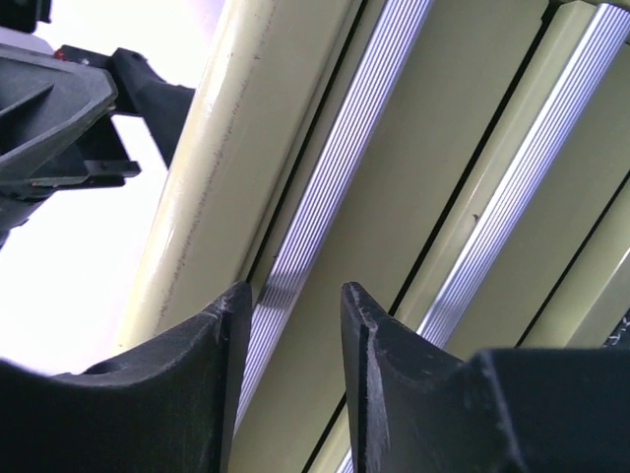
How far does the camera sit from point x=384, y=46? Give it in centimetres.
The depth is 13.0 cm.

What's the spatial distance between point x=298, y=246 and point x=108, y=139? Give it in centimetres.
roughly 21.2 cm

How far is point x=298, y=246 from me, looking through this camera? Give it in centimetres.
The camera is 15.0 cm from point x=298, y=246.

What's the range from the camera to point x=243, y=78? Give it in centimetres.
Close to 12.8 cm.

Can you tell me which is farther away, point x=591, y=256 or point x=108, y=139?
Point x=108, y=139 is deeper.

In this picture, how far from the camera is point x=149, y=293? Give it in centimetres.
14.8 cm.

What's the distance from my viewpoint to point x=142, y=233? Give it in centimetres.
I'd say 67.9 cm.

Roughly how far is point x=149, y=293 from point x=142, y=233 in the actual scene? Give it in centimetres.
Roughly 57.5 cm.

